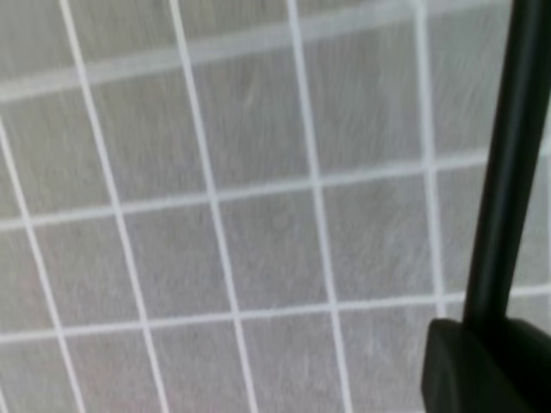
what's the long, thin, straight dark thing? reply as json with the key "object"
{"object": "black rod"}
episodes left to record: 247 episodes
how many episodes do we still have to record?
247 episodes
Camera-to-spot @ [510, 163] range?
0.087 meters
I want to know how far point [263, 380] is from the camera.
0.218 meters
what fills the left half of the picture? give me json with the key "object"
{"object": "grey surface with white grid lines"}
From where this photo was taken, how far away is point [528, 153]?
0.086 meters
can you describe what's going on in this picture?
it's a close-up of a grey surface marked with a grid of white lines. a black rod runs down the right side and meets a dark, blurry part at the bottom. nothing else is clearly visible on the surface.
